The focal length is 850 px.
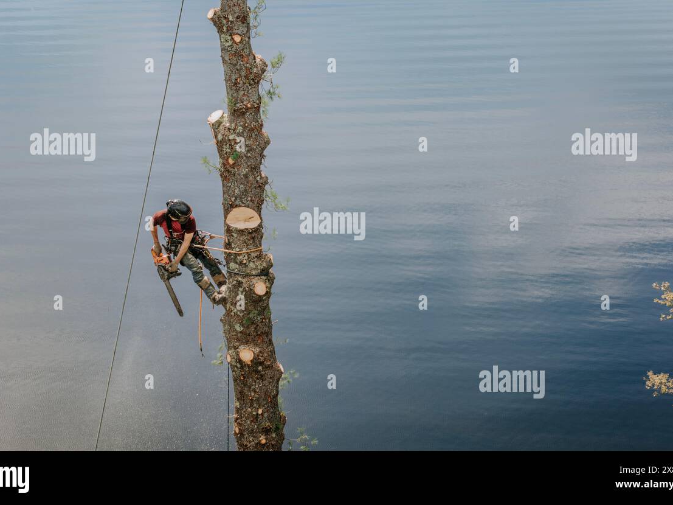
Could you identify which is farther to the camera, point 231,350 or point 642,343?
point 642,343

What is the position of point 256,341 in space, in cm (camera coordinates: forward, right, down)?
(1294, -121, 134)

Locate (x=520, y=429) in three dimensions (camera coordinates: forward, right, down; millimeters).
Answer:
(40009, 8591, 8294)

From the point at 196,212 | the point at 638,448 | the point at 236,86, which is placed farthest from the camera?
the point at 196,212

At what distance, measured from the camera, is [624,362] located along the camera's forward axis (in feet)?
141

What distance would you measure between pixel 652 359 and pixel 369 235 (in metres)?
18.5

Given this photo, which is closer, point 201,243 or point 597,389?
point 201,243

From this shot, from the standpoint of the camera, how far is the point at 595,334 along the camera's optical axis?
4557 cm

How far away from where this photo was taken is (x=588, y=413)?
41245mm

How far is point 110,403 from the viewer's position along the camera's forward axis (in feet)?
146

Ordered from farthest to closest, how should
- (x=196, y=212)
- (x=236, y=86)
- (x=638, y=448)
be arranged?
1. (x=196, y=212)
2. (x=638, y=448)
3. (x=236, y=86)

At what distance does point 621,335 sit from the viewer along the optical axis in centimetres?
4470

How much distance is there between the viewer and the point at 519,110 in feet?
241

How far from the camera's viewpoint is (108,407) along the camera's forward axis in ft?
143

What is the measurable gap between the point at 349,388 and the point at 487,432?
731 cm

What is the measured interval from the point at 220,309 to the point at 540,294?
1918cm

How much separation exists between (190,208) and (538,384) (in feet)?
104

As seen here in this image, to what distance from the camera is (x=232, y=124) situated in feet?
40.2

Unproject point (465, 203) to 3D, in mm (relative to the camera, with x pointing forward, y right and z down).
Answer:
(58667, 8886, -3360)

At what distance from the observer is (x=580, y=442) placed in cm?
3958

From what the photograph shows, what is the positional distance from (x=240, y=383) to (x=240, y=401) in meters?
0.33

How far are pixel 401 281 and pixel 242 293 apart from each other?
38.2 m

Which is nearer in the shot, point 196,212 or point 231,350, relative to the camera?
point 231,350
